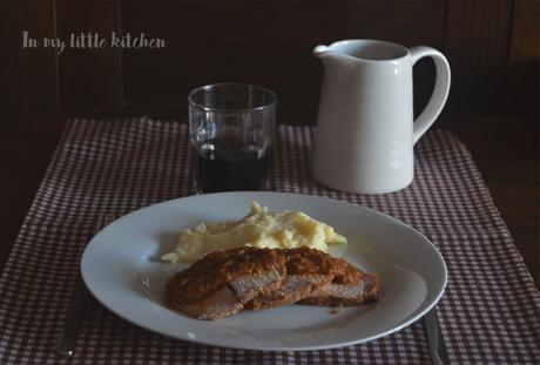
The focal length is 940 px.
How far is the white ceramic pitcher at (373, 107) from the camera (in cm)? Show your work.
Edge pixels: (381, 40), (381, 194)
Real size: about 19.8 cm
Size in the image = 194 - 40 = 154 px
Distance from the camera = focal length * real size / size in the image = 940 * 19.8 / 154 = 120.9 cm
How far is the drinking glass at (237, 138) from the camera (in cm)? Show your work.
Edge pixels: (231, 83), (231, 191)
Real size: about 14.0 cm
Size in the image = 191 - 83 = 108 px
Distance from the camera = focal length * real size / size in the image = 940 * 14.0 / 108 = 121.9 cm
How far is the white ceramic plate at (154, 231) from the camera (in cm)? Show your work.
Edge pixels: (80, 270), (447, 270)
Real size: about 37.5 cm
Size in the image = 447 - 80 = 367 px
Distance from the camera = focal length * real size / size in the image = 940 * 37.5 / 367 = 96.0 cm
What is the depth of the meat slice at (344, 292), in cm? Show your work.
Edge pixels: (297, 303), (380, 283)
Real size: about 8.3 cm
Size in the image = sqrt((380 - 297)^2 + (303 - 283)^2) = 85 px
Distance from the camera = focal length * real size / size in the image = 940 * 8.3 / 85 = 91.8 cm
